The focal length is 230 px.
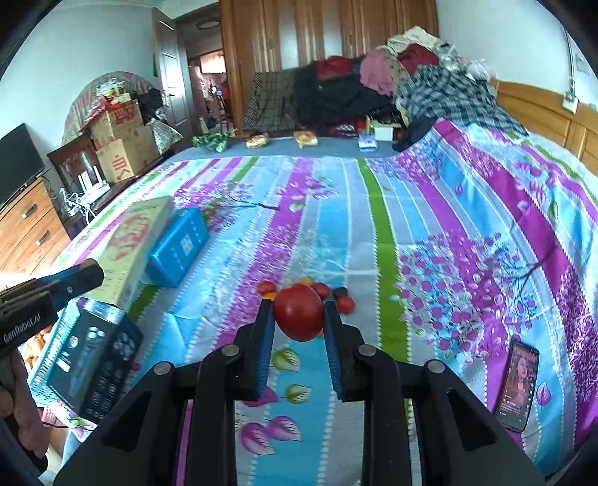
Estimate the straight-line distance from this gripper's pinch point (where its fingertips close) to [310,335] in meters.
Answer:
0.020

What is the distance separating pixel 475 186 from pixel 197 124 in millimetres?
3098

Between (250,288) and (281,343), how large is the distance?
0.124m

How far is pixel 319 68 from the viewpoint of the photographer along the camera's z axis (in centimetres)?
118.5

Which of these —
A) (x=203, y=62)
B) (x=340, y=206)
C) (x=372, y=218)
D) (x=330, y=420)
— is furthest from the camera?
(x=203, y=62)

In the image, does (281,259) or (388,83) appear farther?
(388,83)

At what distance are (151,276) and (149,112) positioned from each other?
199.8 centimetres

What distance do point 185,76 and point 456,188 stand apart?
9.704 ft

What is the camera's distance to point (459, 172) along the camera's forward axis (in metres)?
0.558

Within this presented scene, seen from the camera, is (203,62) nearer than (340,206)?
No

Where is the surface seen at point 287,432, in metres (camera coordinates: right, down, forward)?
(-0.013, 0.221, 0.212)

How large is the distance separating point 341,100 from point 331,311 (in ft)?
5.003

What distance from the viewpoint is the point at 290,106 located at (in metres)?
1.598

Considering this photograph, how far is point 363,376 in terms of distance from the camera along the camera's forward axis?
0.068m

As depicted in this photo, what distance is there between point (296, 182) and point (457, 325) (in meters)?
0.608

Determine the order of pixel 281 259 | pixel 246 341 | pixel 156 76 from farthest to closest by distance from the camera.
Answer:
pixel 156 76
pixel 281 259
pixel 246 341

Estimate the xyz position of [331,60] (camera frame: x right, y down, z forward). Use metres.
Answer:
(0.233, -1.312, 1.184)

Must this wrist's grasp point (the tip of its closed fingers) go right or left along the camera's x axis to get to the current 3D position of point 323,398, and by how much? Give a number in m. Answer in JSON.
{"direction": "right", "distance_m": 0.031}

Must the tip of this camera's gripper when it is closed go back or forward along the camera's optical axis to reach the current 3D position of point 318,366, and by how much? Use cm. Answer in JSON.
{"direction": "forward", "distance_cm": 15.7}

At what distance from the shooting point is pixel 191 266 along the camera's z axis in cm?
44.8

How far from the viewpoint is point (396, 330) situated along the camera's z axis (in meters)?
0.314

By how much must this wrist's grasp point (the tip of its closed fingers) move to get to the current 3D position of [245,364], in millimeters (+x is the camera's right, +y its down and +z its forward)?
(-20, 5, -55)

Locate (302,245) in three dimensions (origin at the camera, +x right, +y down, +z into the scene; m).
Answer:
(0.010, -0.007, 0.486)

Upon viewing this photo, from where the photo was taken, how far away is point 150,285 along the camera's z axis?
0.401 m

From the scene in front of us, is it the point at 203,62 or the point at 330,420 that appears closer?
the point at 330,420

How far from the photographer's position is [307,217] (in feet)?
1.853

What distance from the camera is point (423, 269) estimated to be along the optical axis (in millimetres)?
402
